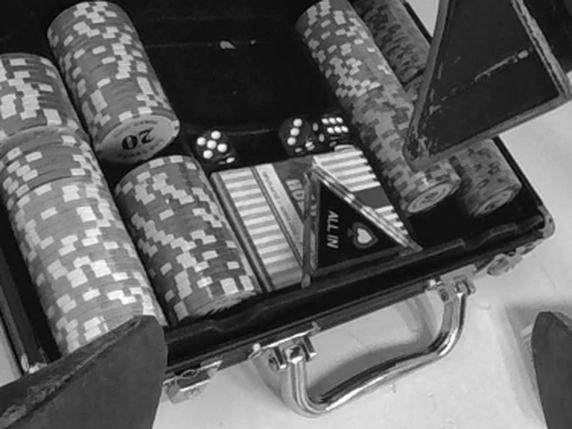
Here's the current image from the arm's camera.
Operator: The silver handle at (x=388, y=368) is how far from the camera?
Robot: 32.1 cm
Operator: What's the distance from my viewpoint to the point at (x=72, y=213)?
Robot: 25.5 cm
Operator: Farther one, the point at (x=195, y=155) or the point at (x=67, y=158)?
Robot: the point at (x=195, y=155)
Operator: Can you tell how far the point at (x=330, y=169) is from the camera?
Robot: 34.5 cm
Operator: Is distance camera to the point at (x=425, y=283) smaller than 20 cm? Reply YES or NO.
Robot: NO
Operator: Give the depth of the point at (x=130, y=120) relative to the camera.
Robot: 29.5 cm
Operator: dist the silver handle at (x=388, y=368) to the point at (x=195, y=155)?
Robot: 14.1 cm
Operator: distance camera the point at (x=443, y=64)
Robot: 27.0 cm
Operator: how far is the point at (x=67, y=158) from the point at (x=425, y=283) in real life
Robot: 17.4 cm
